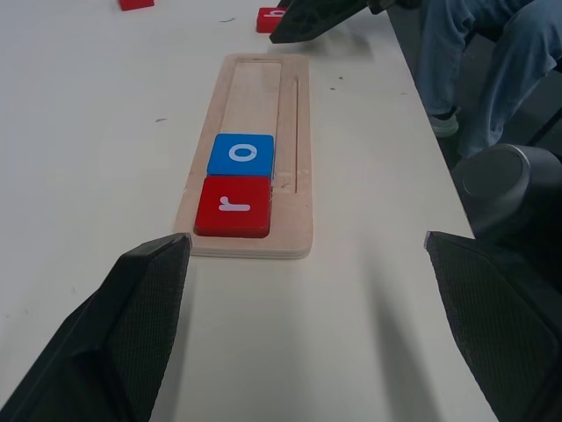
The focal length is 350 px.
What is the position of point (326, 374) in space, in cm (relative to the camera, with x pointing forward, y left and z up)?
(12.9, -1.6, -6.2)

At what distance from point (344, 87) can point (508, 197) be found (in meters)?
0.201

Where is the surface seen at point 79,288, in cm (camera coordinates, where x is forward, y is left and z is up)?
(14.7, 8.7, -3.4)

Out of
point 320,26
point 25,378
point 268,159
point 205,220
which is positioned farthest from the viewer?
point 320,26

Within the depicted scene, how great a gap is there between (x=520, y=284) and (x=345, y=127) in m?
0.171

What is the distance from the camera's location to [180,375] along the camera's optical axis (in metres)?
0.127

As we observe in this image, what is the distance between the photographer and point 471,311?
0.081 m

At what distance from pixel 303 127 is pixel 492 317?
0.528 feet

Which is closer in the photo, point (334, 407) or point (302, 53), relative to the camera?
point (334, 407)

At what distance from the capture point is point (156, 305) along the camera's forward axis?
3.01 inches

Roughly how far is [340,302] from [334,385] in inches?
1.30

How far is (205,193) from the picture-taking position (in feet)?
0.546

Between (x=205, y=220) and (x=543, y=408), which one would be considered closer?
(x=543, y=408)

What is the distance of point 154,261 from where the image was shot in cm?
7.6

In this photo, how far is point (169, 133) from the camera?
0.213 meters

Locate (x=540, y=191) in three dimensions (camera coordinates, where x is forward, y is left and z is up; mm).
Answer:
(320, -239, 17)

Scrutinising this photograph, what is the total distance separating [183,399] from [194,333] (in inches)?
0.94

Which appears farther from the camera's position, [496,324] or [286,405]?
[286,405]

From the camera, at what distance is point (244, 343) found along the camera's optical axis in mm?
136

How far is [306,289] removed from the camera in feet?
0.496

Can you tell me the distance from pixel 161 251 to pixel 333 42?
0.894 feet

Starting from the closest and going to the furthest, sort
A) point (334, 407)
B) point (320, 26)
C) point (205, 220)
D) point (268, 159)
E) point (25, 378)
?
1. point (25, 378)
2. point (334, 407)
3. point (205, 220)
4. point (268, 159)
5. point (320, 26)

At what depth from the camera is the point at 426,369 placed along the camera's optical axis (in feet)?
0.428
